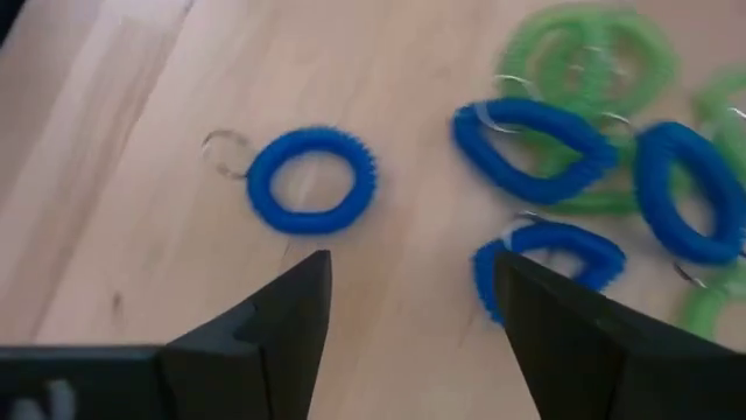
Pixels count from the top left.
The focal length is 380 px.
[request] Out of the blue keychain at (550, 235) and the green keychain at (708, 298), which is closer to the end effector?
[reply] The blue keychain.
